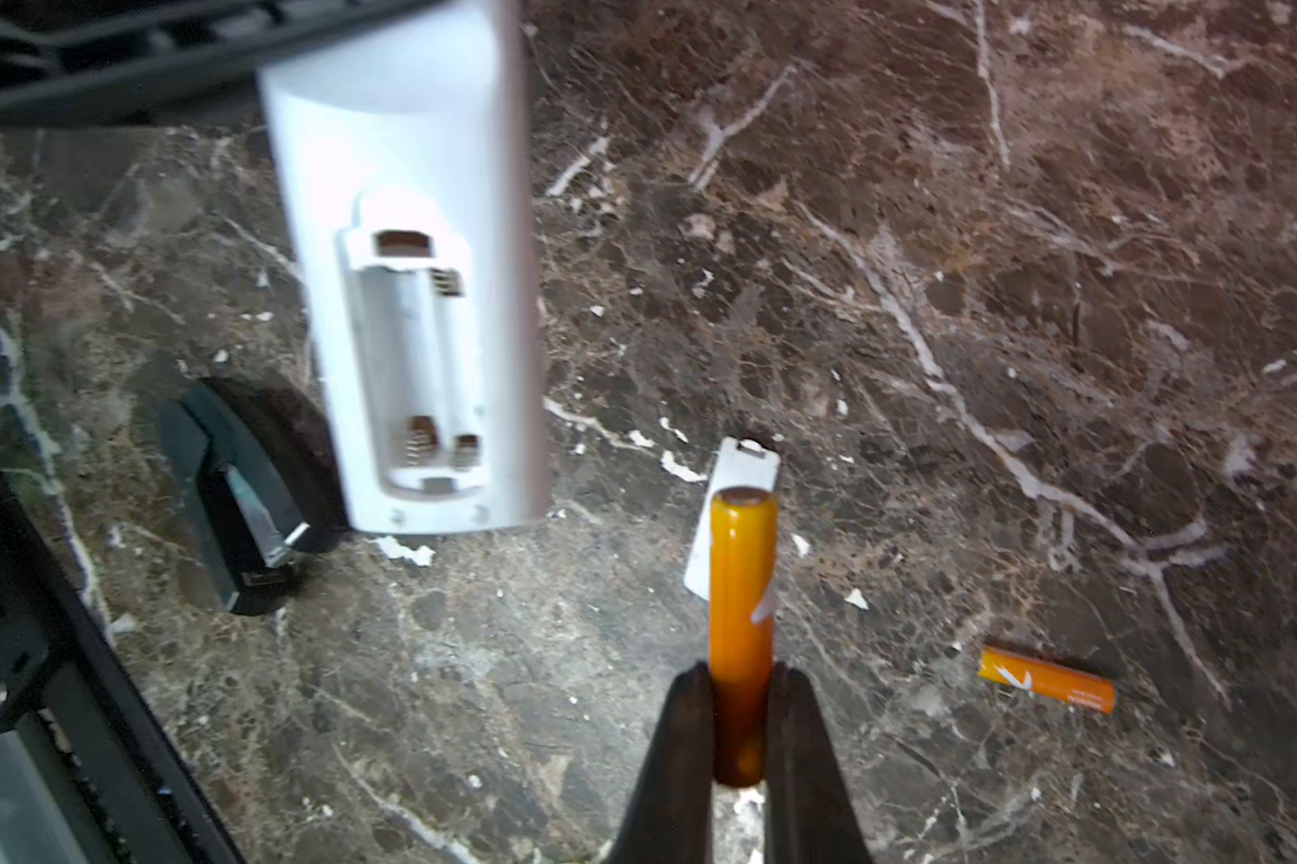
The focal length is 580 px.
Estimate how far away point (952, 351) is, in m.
0.24
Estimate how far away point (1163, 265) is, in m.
0.23
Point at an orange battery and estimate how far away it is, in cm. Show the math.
Pixel: (1008, 668)
Edge pixels: (981, 661), (1115, 698)
Apparent size = √((1115 - 981)² + (698 - 661)²) = 139 px
True size ≈ 4.6 cm
Depth = focal length × true size / apparent size = 580 × 4.6 / 139 = 19.2 cm
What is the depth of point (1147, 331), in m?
0.22
